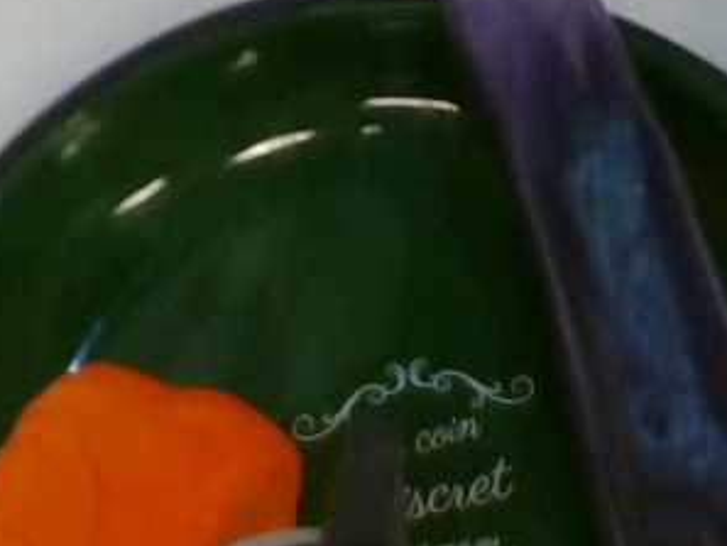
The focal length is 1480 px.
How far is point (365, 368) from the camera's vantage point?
0.331 meters

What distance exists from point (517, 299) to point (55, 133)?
10.6 cm

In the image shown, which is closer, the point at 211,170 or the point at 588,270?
the point at 588,270

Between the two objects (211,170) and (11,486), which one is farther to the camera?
(211,170)

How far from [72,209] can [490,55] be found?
0.101 metres

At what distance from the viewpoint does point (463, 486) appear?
12.70 inches

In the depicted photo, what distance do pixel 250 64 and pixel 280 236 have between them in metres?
0.040

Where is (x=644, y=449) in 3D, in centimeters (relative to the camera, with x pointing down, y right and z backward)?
(3.3, 5.3, -27.9)

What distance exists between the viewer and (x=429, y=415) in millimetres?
327

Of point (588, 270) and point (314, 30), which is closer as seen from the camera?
point (588, 270)

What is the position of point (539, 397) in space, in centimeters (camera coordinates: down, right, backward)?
(2.7, 3.9, -32.4)

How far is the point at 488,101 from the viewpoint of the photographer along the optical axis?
11.57 inches

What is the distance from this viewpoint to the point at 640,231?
0.282 m

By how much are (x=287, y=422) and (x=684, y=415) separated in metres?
0.093

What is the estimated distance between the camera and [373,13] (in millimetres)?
317

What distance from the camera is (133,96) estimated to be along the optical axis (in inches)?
12.62

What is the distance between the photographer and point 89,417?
0.284 metres

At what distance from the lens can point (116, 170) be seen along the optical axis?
0.330 metres

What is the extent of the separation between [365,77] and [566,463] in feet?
0.316

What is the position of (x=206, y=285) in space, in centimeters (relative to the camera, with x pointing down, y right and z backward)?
(0.3, -3.5, -33.9)
